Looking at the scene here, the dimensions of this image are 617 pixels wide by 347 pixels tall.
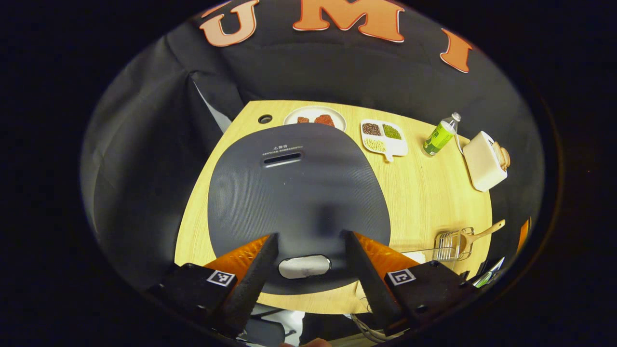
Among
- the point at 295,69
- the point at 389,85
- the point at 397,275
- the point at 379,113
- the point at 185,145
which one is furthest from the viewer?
the point at 185,145

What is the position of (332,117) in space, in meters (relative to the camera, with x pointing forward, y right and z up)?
(0.518, 0.087, 0.238)

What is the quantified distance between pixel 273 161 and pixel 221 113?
1.003 meters

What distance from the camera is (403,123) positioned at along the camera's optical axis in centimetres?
50.2

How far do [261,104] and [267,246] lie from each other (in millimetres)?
687

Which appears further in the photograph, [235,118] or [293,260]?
[235,118]

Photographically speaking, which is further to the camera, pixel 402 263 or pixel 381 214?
pixel 381 214

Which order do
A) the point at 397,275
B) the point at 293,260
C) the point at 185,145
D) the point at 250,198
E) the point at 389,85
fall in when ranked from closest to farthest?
the point at 397,275, the point at 293,260, the point at 250,198, the point at 389,85, the point at 185,145

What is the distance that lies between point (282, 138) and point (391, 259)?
19.9cm

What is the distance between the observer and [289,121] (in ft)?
1.713

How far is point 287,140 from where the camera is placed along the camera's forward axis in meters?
0.200

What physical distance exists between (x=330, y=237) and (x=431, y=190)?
1.313 feet

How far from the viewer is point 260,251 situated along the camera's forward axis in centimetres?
11.0

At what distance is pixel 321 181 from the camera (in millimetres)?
174

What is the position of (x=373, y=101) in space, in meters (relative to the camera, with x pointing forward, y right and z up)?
(0.501, 0.254, 0.328)

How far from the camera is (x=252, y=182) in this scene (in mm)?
175

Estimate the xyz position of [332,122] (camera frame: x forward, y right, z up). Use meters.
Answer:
(0.504, 0.083, 0.212)

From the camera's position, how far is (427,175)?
1.242ft

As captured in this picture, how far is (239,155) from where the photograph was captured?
0.193 m

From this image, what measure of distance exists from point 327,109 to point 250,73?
0.415m

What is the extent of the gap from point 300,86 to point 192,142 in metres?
0.743

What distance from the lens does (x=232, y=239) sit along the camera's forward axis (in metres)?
0.144

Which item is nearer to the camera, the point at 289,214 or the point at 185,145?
the point at 289,214
